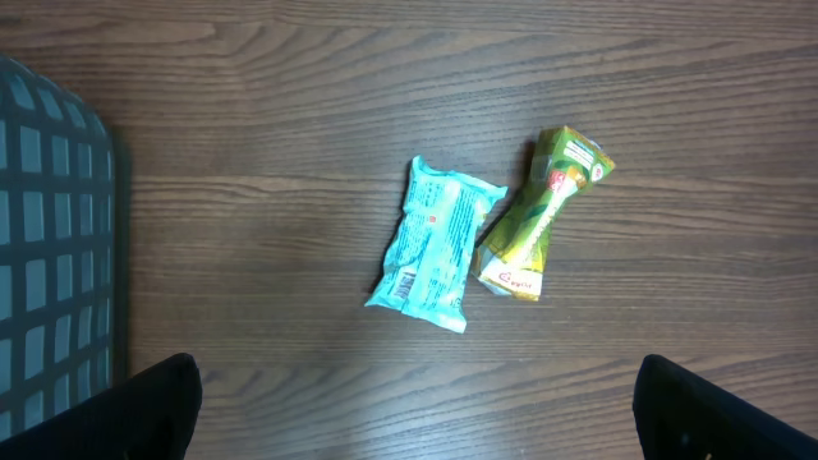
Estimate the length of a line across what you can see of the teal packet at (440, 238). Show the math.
Physical span ≈ 12.0 cm
Endpoints: (415, 316), (461, 174)
Span in pixels = √((461 - 415)² + (316 - 174)²) = 149 px
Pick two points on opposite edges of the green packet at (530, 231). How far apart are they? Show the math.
Physical span ≈ 13.2 cm
Endpoints: (495, 293), (584, 137)
Span in pixels = √((584 - 495)² + (293 - 137)²) = 180 px
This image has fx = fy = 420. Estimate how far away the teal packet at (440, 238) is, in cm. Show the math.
Distance from the camera = focal length · physical span / span in pixels = 420 · 12.0 / 149 = 33.8 cm
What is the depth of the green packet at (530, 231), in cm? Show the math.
Distance from the camera = focal length · physical span / span in pixels = 420 · 13.2 / 180 = 30.8 cm
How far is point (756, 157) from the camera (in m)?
0.37
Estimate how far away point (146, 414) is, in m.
0.08
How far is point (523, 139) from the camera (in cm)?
35.6
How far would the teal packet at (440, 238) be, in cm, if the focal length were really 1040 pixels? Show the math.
Distance from the camera = focal length · physical span / span in pixels = 1040 · 12.0 / 149 = 83.8 cm
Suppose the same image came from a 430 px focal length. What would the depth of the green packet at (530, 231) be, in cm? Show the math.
Distance from the camera = focal length · physical span / span in pixels = 430 · 13.2 / 180 = 31.5 cm
